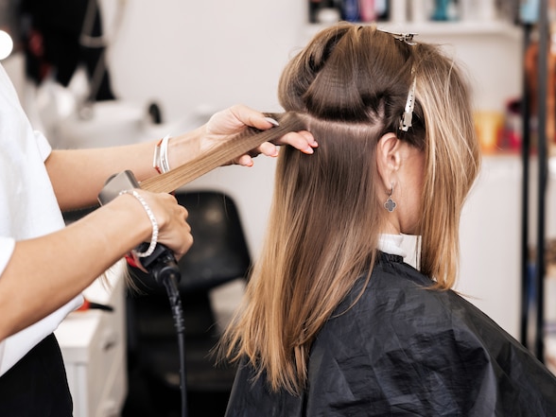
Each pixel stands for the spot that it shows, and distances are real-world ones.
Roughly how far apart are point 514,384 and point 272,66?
2042 millimetres

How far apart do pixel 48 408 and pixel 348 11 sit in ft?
6.99

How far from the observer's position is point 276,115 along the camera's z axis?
1239mm

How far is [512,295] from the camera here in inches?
121

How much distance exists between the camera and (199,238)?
2.75 m

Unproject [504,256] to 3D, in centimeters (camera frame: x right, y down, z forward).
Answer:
(90, 19, 304)

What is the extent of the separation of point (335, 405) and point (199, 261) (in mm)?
1603

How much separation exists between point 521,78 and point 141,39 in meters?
1.51

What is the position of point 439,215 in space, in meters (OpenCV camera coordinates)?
(0.26, 0.01, 1.23)

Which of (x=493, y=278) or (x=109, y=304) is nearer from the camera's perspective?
(x=109, y=304)

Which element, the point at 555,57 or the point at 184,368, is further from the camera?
the point at 555,57

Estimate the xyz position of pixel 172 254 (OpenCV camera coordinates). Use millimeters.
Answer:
(-129, 57, 937)

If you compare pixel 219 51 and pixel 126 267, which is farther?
pixel 219 51

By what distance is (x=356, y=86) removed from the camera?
1.17m

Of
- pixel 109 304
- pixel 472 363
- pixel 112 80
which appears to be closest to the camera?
pixel 472 363

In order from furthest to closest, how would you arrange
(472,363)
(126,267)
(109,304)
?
(109,304)
(126,267)
(472,363)

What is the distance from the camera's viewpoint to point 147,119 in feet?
8.98

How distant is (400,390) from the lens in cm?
115

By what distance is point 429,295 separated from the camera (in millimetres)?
1204

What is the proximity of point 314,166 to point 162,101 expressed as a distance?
1929mm

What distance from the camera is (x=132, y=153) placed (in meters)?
1.35

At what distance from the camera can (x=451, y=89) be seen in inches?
47.8

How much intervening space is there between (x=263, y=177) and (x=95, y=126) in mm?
769
